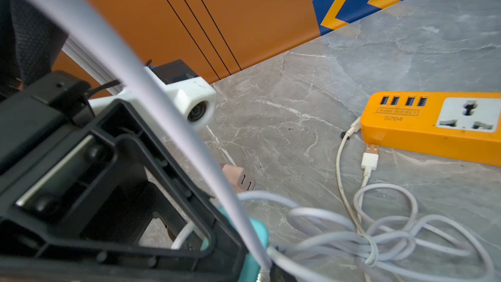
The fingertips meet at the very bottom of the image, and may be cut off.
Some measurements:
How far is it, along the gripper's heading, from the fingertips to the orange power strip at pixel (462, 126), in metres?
0.103 metres
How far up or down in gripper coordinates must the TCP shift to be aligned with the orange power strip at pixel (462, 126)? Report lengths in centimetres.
2.8 centimetres up
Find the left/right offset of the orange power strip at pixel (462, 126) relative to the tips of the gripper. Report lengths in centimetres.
19.6 centimetres right
